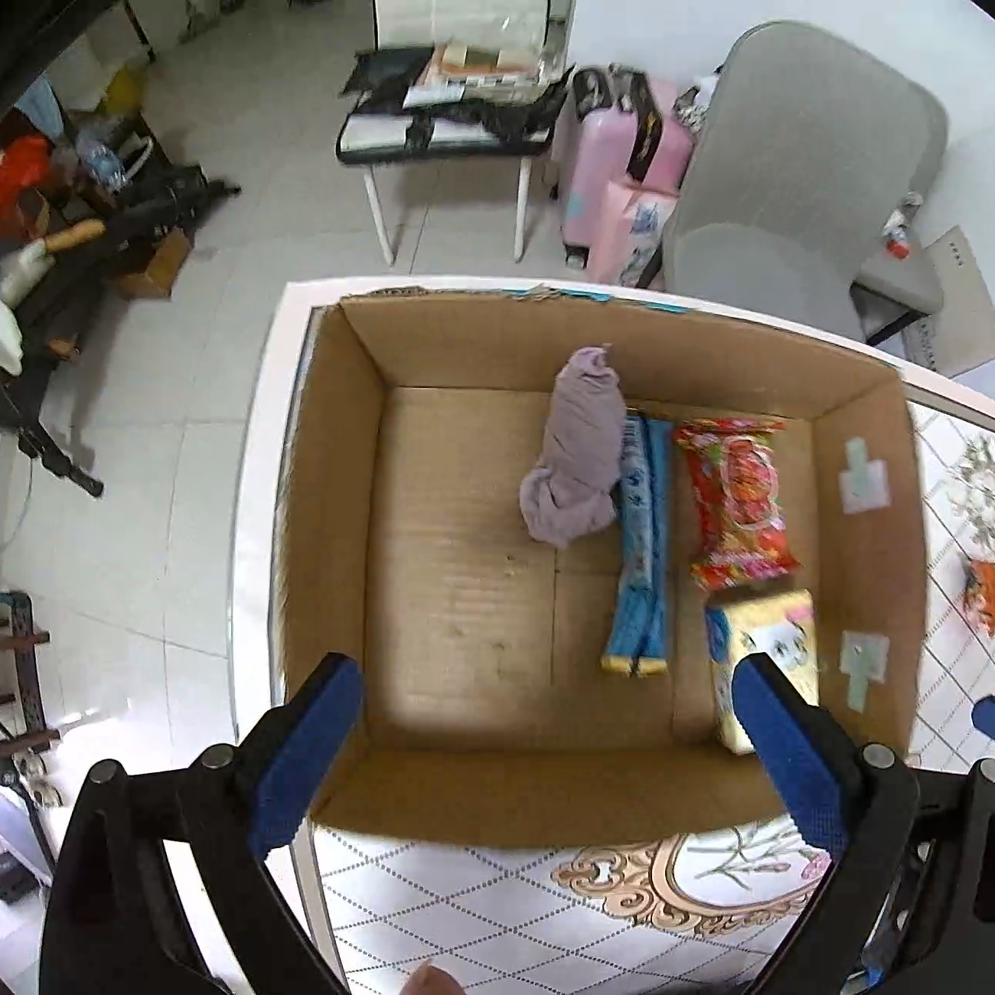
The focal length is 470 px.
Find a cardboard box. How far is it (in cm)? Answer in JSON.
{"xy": [496, 734], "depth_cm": 27.2}
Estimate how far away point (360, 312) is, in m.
0.20
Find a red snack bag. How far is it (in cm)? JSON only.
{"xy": [730, 458], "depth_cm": 27.4}
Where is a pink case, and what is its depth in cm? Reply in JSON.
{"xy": [598, 157], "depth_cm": 69.5}
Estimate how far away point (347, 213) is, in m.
1.05
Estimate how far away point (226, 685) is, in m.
0.90
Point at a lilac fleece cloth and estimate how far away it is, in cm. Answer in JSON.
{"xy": [564, 495], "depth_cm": 26.3}
